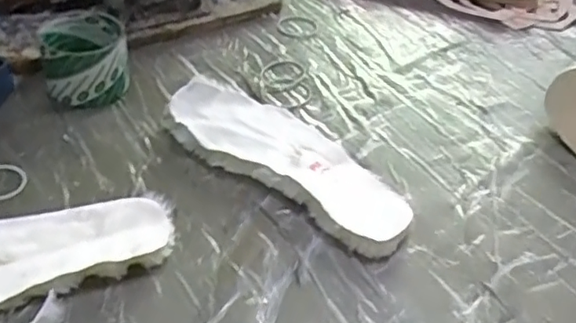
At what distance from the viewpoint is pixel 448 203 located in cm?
53.4

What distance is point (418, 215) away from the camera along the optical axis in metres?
0.514

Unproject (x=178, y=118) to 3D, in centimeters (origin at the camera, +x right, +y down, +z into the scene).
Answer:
(-10.0, -3.9, 56.3)

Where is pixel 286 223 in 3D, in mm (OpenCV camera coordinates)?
(-2, 51, 499)

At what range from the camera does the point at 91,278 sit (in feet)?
1.446

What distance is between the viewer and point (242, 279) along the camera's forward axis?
1.478 feet

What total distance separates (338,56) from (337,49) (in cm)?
1.1

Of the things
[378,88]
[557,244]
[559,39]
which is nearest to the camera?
[557,244]

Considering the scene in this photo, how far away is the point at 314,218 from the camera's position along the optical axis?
496 millimetres

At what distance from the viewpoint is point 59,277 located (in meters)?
0.427

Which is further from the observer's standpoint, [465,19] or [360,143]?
[465,19]

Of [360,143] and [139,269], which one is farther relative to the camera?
[360,143]

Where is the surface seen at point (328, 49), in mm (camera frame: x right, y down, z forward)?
(46, -128, 704)

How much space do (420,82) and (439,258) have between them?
0.247m

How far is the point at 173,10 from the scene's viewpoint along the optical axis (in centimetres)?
70.8

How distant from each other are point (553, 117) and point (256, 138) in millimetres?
299

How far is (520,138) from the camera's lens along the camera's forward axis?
60.7 centimetres

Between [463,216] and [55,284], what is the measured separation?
12.85 inches

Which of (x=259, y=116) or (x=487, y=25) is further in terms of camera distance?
(x=487, y=25)

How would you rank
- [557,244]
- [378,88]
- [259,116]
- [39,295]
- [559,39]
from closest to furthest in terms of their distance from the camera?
[39,295] < [557,244] < [259,116] < [378,88] < [559,39]

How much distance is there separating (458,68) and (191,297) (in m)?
0.419

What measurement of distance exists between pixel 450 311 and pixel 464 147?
0.647 feet

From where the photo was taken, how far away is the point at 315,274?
1.531ft
